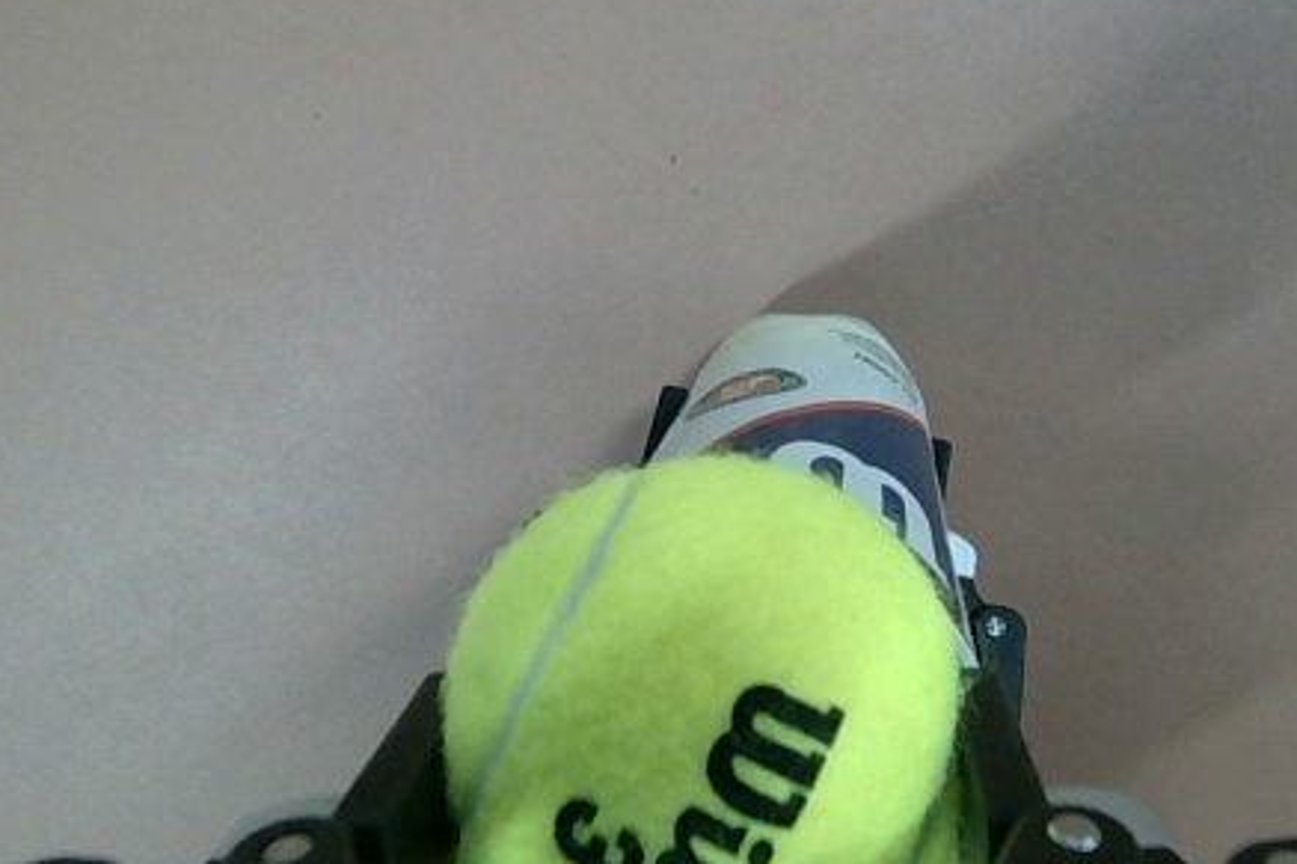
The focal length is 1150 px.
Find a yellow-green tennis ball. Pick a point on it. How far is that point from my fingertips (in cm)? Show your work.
Where the fingertips would meet: pixel (711, 717), depth ≈ 16.4 cm
Yellow-green tennis ball: pixel (704, 672), depth ≈ 12.0 cm
Ahead = object depth - fingertip depth = 12.0 - 16.4 = -4.4 cm
Right of the fingertips ≈ 0.2 cm
Down from the fingertips ≈ -2.1 cm
Total distance = √(ahead² + right² + down²) = √((-4.4)² + 0.2² + (-2.1)²) = 4.9 cm
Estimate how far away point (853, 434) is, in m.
0.23
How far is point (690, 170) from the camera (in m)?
0.38
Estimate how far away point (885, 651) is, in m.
0.12
